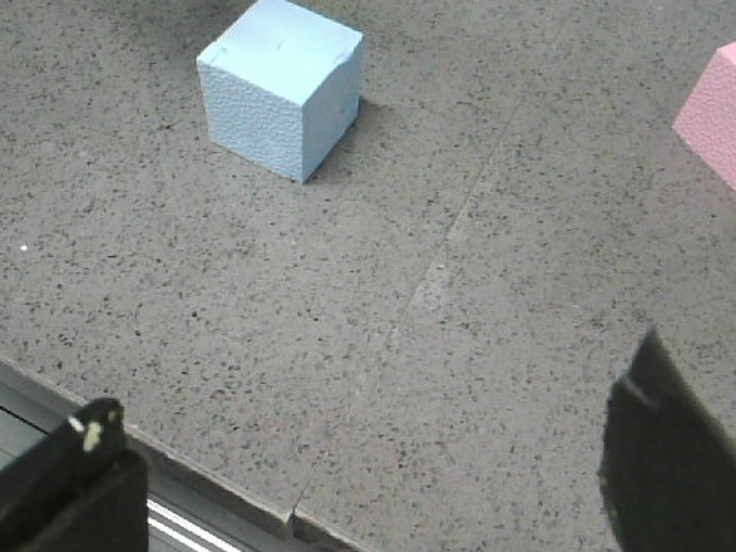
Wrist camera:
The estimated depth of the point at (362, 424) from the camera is 0.320 m.
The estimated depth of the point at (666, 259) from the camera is 0.380 m.
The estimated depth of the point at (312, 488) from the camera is 0.304 m.
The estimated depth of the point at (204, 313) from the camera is 0.343 m.
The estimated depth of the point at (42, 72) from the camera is 0.417 m.
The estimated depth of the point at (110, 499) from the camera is 0.105 m.
